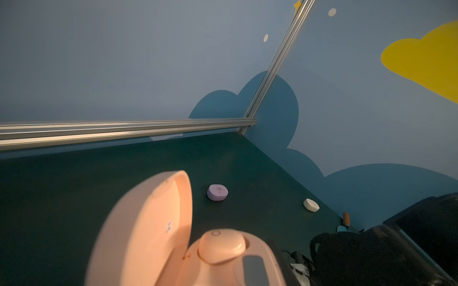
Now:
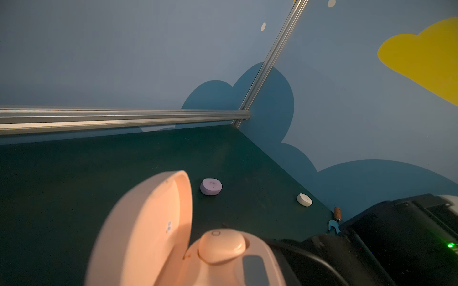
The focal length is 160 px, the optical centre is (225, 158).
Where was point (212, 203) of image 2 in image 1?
[218, 208]
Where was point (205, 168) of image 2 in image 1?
[212, 175]
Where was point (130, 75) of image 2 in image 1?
[142, 89]
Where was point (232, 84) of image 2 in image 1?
[236, 93]
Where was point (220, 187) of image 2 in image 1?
[226, 193]
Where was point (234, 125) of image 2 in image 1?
[240, 132]
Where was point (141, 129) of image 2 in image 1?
[151, 138]
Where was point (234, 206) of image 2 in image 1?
[240, 211]
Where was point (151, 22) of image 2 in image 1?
[161, 42]
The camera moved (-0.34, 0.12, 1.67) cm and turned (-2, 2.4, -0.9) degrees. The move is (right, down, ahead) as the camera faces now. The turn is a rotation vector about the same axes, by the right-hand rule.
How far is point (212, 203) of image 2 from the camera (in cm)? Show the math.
Same point in image 1: (218, 208)
Lens distortion: small
With the camera's turn undone = (218, 208) rotated by (2, -2.4, 0.9) degrees = (211, 202)
Disparity in x = 211 − 212 = -1 px, too small to triangulate
Depth by eye ≈ 41.5 cm
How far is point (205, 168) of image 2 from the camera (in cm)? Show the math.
Same point in image 1: (212, 175)
Lens distortion: small
With the camera's turn undone = (212, 175) rotated by (2, -2.4, 0.9) degrees = (205, 169)
Disparity in y = 169 − 168 = 1 px, too small to triangulate
Depth by eye ≈ 49.9 cm
